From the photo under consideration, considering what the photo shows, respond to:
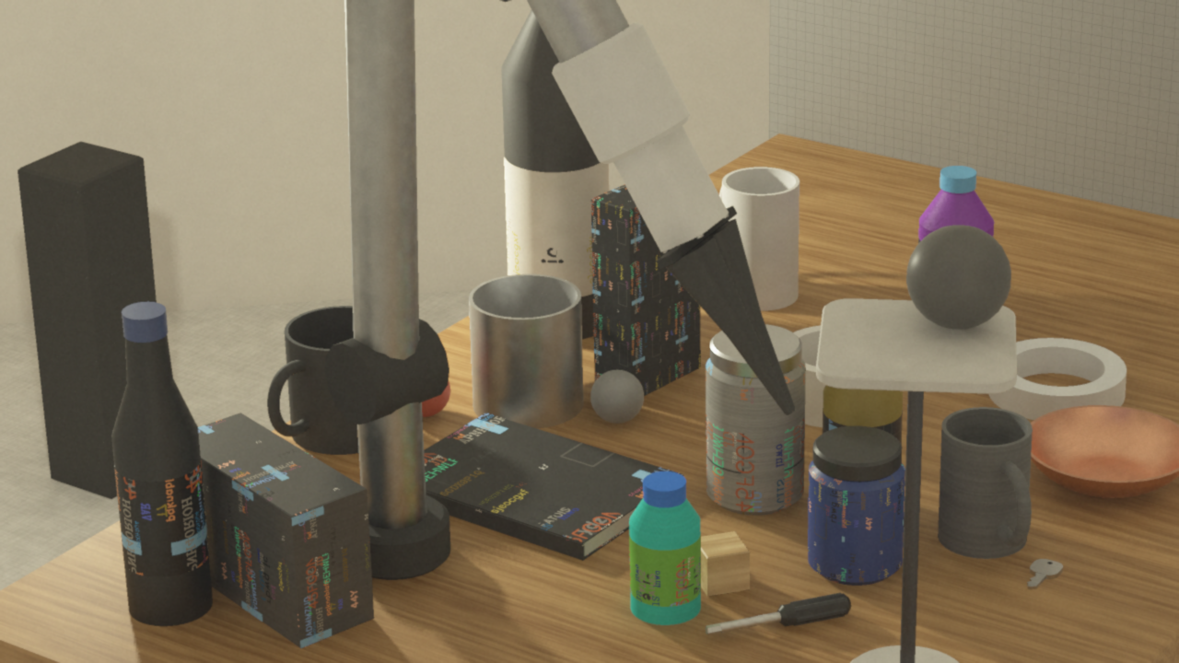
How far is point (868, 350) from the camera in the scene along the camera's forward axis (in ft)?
5.979

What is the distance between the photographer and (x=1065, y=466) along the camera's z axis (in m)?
2.224

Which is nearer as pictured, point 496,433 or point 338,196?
point 496,433

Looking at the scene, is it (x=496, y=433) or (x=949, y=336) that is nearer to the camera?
(x=949, y=336)

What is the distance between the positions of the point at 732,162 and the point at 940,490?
30.95 inches

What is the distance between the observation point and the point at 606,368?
7.727ft

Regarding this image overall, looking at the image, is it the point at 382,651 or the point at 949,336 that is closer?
the point at 949,336

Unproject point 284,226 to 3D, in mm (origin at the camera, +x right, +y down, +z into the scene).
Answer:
(-492, -168, 4642)

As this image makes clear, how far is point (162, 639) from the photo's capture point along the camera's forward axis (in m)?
2.019

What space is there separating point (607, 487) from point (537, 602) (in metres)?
0.156

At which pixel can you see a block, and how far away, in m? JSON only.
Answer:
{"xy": [724, 564], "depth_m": 2.051}

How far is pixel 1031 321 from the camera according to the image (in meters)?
2.478

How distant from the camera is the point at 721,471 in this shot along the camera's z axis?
216.0 centimetres

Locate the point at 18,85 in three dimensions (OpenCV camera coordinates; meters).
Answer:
(-0.887, -0.383, 4.484)

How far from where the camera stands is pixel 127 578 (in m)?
2.037

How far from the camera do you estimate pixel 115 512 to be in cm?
404.9

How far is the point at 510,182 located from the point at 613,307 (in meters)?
0.167

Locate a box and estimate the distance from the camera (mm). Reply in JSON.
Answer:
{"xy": [638, 299], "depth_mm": 2318}

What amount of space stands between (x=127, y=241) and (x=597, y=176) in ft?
5.572
